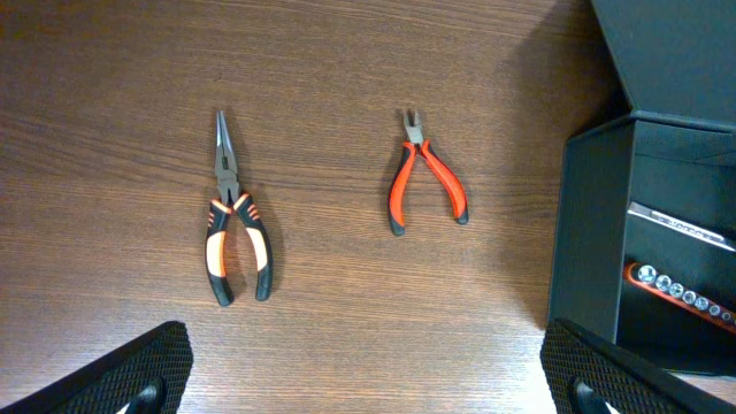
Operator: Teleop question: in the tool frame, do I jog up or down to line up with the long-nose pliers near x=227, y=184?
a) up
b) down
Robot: b)
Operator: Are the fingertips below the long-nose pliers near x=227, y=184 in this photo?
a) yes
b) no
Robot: a)
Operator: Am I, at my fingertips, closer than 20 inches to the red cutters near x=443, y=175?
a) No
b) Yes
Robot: b)
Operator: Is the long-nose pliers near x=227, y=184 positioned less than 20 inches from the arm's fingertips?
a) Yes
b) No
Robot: a)
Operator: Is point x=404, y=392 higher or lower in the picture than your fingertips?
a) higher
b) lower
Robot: b)
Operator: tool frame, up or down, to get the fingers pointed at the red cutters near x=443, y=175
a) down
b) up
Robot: a)
